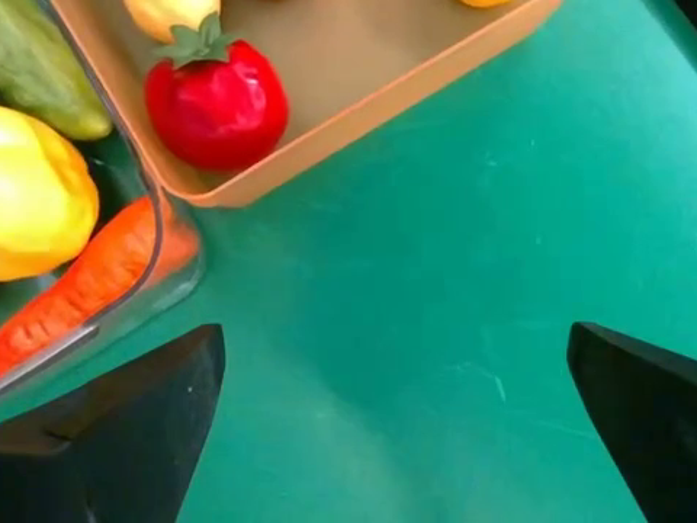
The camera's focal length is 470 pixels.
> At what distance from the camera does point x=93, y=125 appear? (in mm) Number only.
242
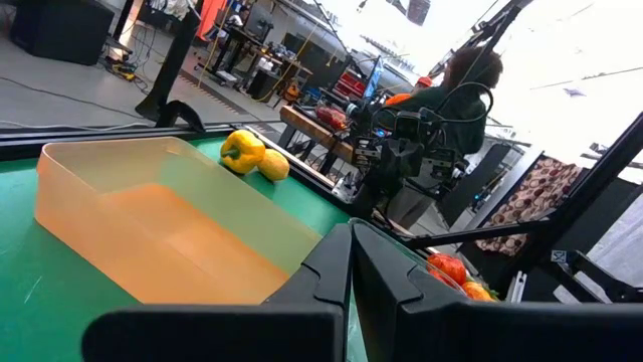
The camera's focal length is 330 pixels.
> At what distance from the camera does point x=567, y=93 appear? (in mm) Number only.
4191
